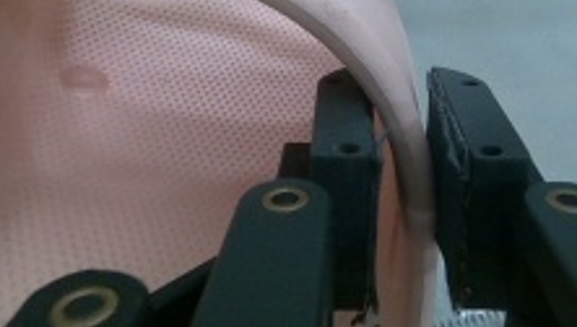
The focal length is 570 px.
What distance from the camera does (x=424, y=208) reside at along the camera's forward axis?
0.094 meters

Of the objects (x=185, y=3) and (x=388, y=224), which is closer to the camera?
(x=388, y=224)

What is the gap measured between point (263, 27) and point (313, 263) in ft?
0.363

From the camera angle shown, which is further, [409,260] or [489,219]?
[409,260]

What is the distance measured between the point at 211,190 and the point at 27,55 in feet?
0.183

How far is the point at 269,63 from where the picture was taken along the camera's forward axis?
16.2cm

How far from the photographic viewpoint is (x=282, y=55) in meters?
0.162

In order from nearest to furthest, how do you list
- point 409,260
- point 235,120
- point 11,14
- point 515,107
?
1. point 409,260
2. point 11,14
3. point 235,120
4. point 515,107

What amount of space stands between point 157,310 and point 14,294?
0.068 metres

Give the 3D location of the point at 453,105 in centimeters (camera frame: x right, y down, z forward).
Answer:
(2.7, -1.0, 9.1)

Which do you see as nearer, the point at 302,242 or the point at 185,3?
the point at 302,242

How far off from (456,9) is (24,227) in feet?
0.521

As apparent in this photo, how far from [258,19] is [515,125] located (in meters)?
0.090

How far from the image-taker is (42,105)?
0.148m

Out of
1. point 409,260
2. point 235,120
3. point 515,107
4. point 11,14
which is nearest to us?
point 409,260

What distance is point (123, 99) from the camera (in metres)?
0.154

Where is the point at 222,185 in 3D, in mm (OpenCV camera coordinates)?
(-16, 5, 144)

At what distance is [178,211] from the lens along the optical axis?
141 mm

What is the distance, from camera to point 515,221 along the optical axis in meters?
0.073

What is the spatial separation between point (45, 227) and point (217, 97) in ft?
0.173

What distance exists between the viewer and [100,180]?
0.470ft

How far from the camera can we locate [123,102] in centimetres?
15.4

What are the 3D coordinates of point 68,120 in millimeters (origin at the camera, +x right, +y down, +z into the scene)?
(-54, -11, 149)
